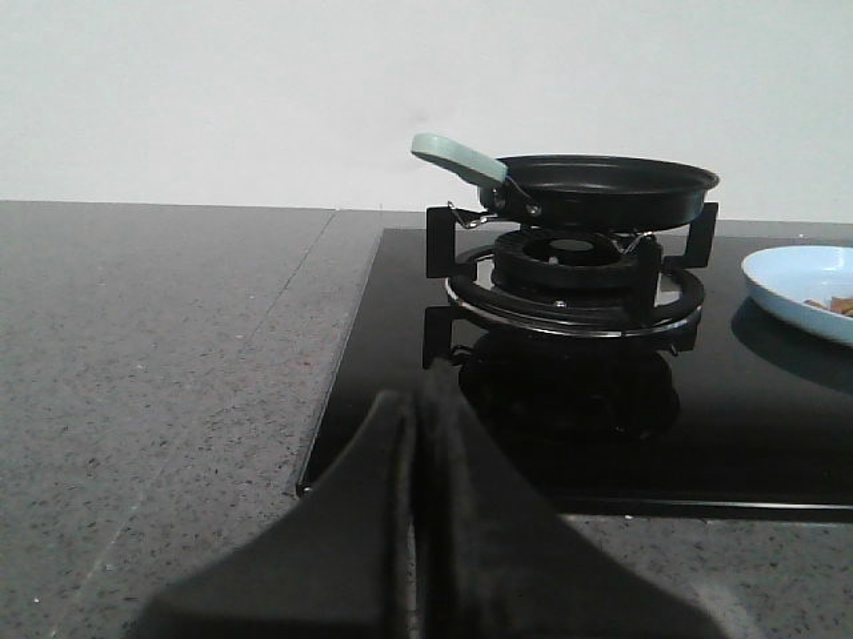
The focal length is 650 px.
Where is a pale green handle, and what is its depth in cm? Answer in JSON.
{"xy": [456, 156], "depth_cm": 36.1}
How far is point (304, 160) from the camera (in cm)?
72.0
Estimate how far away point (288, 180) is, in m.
0.729
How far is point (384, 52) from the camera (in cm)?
67.8
